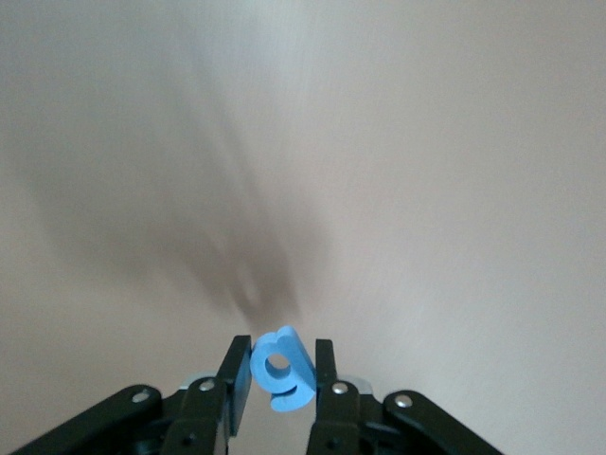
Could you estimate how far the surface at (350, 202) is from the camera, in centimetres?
19.2
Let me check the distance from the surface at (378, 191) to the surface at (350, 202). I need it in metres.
0.015
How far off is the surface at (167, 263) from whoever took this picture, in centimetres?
19.4
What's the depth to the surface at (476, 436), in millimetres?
95
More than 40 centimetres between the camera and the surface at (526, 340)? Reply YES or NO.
NO
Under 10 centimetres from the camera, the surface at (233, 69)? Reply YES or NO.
NO
